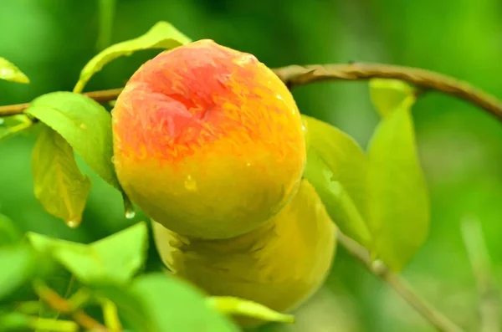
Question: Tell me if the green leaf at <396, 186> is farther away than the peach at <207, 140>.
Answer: yep

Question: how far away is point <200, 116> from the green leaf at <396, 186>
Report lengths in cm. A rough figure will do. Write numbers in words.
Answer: nine centimetres

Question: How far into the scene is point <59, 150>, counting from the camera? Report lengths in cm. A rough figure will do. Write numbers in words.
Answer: thirty-five centimetres

